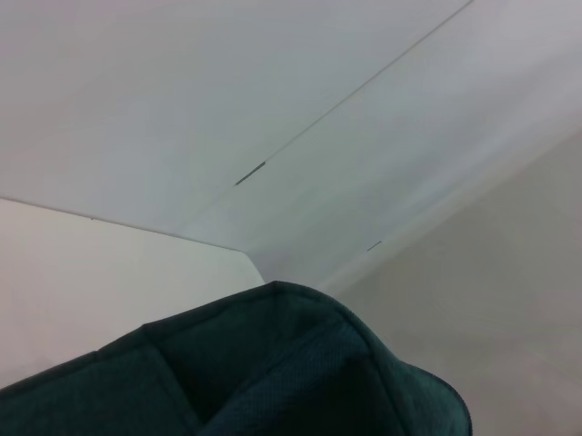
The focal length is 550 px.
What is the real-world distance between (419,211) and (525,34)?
1.940 feet

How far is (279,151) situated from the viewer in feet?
2.017

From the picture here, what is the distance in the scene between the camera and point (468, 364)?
5.062ft

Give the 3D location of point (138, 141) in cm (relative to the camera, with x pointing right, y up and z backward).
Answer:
(-12.1, 6.6, -46.1)

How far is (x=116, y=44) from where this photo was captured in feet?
1.185

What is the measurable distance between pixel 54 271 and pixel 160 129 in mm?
141

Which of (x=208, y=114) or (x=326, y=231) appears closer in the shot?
(x=208, y=114)

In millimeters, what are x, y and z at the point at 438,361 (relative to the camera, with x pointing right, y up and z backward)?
(431, -395, -1564)

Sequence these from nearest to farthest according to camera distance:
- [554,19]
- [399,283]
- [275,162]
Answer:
1. [275,162]
2. [554,19]
3. [399,283]

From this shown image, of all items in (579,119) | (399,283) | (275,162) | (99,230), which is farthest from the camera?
(399,283)

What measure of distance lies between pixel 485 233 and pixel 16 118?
142.5 centimetres

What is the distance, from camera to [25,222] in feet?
1.445

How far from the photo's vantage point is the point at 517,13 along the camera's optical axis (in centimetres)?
64.9

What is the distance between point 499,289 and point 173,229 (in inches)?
46.29

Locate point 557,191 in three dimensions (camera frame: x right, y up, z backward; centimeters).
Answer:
(75.4, 8.2, -154.6)

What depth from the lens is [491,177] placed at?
4.581 feet

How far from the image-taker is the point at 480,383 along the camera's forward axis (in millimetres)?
1529

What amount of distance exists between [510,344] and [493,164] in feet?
1.796

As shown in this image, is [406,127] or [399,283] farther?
[399,283]

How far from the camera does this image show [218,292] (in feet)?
2.236

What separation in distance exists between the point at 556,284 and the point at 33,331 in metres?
1.453

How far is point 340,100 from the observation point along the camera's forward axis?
591 millimetres

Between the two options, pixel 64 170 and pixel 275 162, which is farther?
pixel 275 162
